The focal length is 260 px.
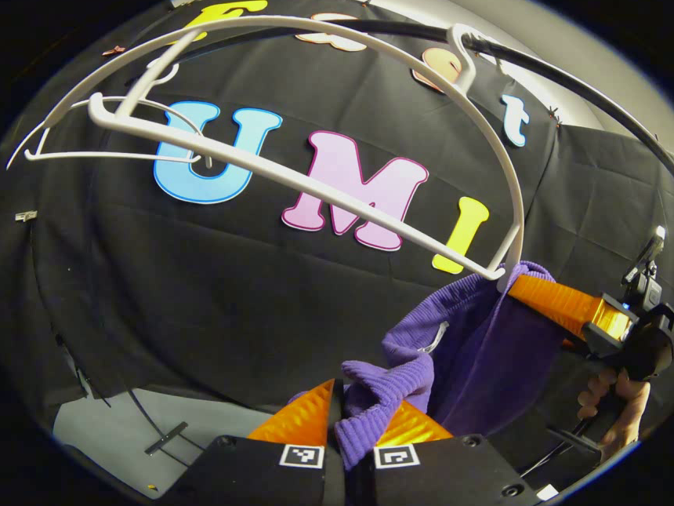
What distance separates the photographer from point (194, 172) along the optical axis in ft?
1.666

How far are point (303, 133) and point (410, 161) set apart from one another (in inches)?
11.42

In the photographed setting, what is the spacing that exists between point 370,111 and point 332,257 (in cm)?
45.6

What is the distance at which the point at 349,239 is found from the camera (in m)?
0.571

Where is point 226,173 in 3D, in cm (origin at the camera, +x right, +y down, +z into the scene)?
(-26.1, -21.4, 52.6)

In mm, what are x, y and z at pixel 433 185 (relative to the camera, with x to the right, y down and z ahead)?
(269, -218, 645)

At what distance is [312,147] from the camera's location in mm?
565

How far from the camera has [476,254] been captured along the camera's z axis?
0.726 metres

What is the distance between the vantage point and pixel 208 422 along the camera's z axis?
1.893 ft

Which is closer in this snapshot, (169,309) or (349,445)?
(349,445)

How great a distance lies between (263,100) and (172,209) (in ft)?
1.257

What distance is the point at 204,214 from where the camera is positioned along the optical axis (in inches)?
20.67

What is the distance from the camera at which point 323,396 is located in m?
0.108

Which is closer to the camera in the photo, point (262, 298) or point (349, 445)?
point (349, 445)

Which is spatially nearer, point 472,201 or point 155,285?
point 155,285

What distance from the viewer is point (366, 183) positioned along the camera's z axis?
1.984 feet

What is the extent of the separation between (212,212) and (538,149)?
115.0 centimetres

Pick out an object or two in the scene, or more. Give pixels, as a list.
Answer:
- black rail (599,101)
- white plastic hanger (319,189)
- purple knit garment (475,345)
